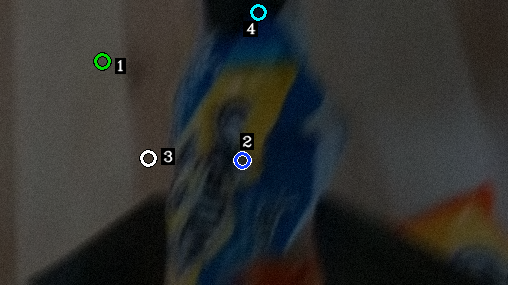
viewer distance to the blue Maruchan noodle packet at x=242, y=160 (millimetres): 117
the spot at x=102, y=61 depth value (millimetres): 268
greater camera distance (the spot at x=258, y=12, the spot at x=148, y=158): spot at x=148, y=158
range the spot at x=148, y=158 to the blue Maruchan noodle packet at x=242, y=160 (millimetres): 142
